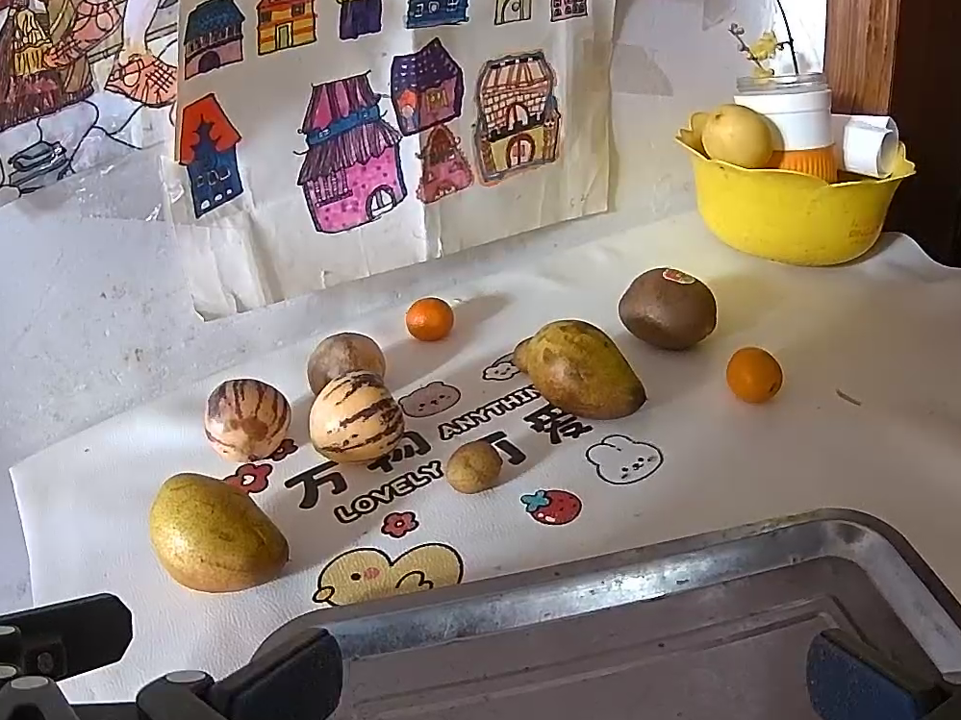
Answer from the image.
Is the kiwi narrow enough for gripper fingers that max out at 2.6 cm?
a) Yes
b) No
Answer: b
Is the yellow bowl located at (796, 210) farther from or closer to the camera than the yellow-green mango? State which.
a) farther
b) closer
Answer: a
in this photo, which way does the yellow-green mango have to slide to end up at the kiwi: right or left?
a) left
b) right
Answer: b
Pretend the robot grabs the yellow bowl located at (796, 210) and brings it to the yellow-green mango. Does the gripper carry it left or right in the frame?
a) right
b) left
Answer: b
